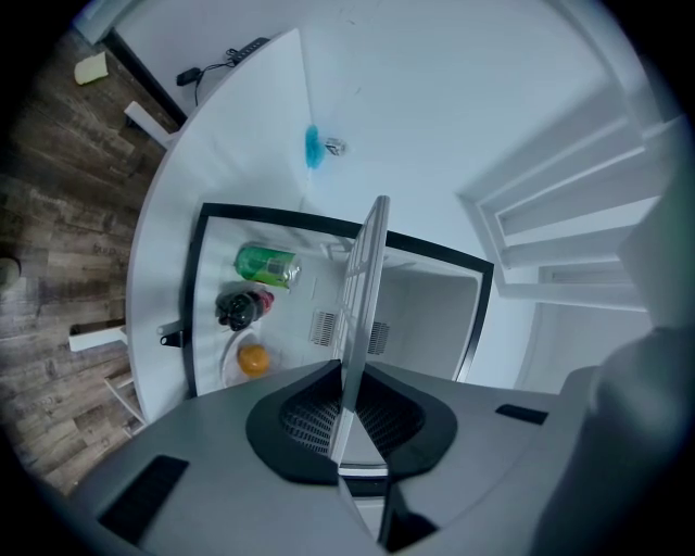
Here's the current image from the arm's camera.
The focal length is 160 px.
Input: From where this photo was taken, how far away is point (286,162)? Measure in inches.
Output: 16.6in or so.
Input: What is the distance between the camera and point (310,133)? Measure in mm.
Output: That's 500mm.
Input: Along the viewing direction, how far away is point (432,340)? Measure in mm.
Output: Estimated at 285mm.
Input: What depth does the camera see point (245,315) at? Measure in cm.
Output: Approximately 23.2cm.
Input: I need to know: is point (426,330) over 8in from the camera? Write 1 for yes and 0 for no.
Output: 1
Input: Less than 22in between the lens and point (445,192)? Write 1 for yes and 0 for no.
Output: 0
